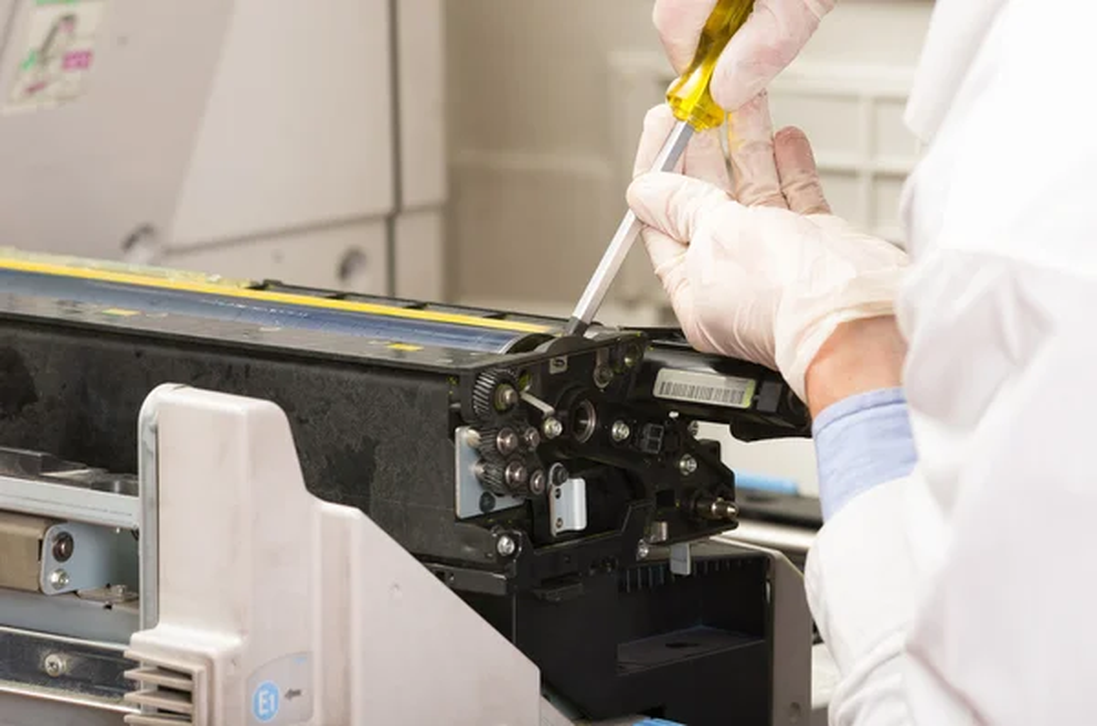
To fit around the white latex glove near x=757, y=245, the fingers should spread 0.10 meters.
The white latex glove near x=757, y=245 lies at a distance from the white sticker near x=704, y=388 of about 0.09 meters.
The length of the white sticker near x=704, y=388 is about 0.05 meters.
